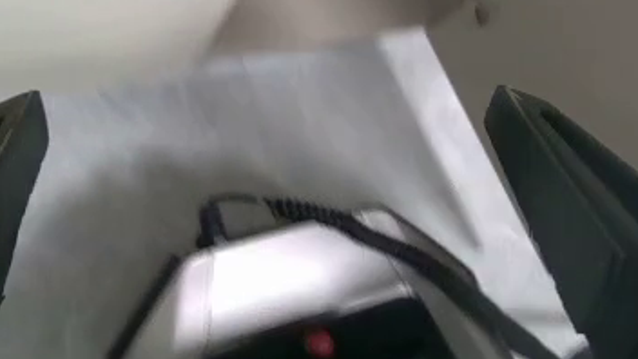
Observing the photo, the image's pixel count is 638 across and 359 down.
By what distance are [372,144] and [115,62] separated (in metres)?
0.49

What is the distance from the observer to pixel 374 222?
2.197ft

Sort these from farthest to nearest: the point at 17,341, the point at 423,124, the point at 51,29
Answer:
1. the point at 423,124
2. the point at 17,341
3. the point at 51,29

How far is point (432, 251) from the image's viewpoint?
2.288 feet

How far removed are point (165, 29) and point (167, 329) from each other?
282 millimetres

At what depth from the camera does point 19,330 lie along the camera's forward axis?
714mm

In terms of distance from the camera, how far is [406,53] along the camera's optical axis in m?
1.01

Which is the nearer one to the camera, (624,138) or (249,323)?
(249,323)

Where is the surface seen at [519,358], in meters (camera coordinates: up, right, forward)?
(-0.203, 0.224, 0.739)

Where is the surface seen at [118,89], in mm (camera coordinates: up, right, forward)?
(127, -285, 808)

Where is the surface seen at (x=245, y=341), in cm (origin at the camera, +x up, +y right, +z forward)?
(-16.0, -7.5, 59.6)

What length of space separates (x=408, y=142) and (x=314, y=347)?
0.47 metres

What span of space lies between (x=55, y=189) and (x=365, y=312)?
429mm

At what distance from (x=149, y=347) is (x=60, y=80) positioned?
28.4 centimetres

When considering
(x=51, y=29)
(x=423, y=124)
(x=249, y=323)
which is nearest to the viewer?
(x=51, y=29)

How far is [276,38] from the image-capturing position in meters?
0.75

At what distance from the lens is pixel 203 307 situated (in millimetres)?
575

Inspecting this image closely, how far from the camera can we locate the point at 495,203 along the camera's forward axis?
1.05 m

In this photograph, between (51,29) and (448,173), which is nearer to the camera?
(51,29)

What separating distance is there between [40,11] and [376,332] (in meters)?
0.46

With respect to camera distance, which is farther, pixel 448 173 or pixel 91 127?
pixel 448 173

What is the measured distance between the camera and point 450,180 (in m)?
1.02

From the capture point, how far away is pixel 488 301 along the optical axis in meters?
0.72
